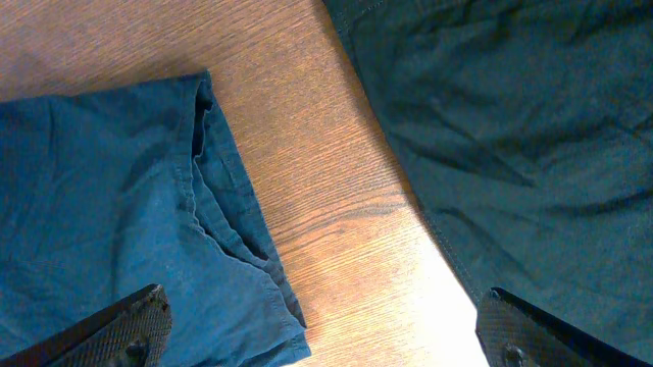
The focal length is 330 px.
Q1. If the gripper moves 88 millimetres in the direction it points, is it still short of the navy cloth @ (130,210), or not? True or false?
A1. True.

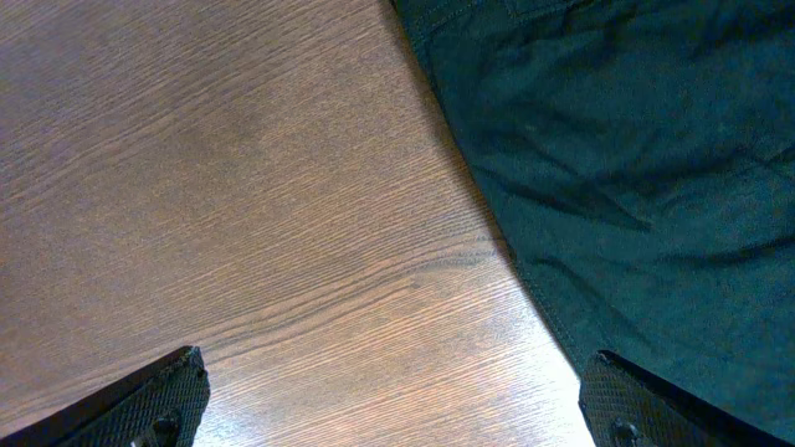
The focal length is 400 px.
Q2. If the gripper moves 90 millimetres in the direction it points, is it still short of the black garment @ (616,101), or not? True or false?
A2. True.

